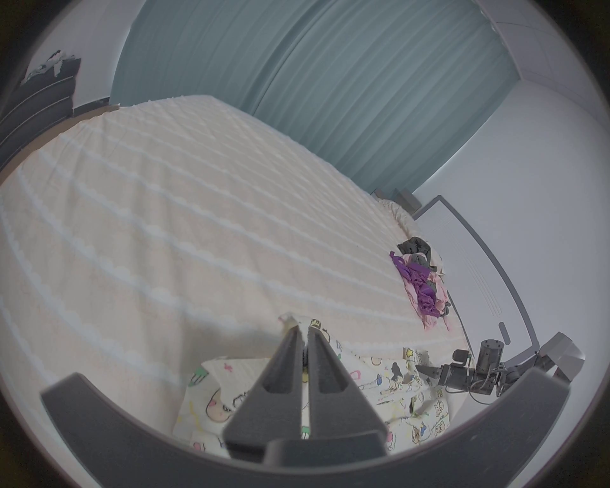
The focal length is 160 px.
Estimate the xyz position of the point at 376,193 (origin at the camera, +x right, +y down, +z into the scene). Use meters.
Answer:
(0.749, -0.527, 1.597)

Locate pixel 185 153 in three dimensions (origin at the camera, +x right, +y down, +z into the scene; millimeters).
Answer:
(-281, -214, 309)

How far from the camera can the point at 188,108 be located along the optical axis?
470 millimetres

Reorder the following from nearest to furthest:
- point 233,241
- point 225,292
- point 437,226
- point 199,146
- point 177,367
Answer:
1. point 177,367
2. point 225,292
3. point 233,241
4. point 199,146
5. point 437,226

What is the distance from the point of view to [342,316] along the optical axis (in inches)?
11.57

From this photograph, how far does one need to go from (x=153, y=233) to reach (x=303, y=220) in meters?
0.319

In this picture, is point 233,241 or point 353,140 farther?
point 353,140

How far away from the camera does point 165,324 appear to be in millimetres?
134

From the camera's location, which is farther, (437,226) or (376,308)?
(437,226)

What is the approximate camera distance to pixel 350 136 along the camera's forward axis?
1181 millimetres

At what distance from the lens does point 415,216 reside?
146.3 centimetres

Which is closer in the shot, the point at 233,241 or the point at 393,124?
the point at 233,241

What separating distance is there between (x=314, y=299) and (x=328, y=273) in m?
0.082

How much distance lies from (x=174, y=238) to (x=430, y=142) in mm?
1959

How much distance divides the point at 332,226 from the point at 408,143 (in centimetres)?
140.5

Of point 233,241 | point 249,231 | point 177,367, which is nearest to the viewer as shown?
point 177,367

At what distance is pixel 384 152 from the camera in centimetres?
127.4

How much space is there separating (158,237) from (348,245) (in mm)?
446

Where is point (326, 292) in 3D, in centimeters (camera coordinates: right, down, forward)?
(4.3, 9.3, 31.1)

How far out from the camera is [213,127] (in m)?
0.464

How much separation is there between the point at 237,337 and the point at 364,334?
0.798 feet

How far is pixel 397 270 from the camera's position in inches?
24.00

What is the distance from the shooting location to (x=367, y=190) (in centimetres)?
156.7
